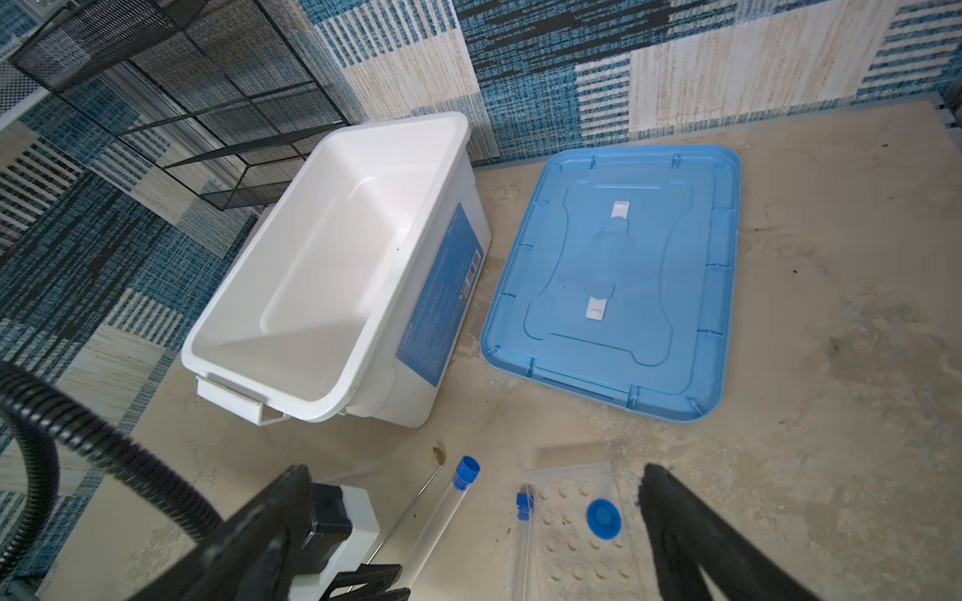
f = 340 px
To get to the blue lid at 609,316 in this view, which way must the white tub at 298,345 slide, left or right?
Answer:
right
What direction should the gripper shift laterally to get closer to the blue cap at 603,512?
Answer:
right
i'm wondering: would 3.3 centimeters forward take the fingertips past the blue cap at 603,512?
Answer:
no
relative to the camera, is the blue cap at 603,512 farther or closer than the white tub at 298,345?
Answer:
closer
